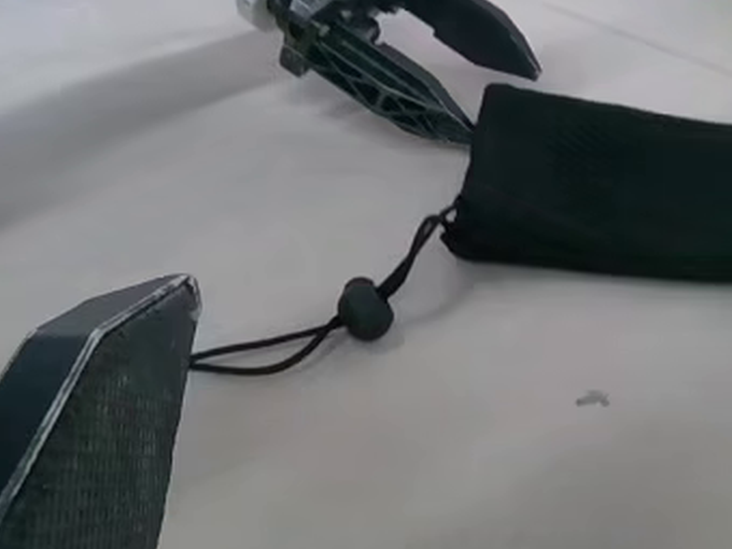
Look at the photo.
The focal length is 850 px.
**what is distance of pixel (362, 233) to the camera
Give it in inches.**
11.0 in

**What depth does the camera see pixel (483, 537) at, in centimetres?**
18.5 cm

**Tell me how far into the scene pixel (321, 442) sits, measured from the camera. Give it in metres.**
0.210 m

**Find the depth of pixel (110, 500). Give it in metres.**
0.077 m

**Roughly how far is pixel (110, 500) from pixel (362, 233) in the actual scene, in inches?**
8.1 in

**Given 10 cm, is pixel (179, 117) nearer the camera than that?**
No

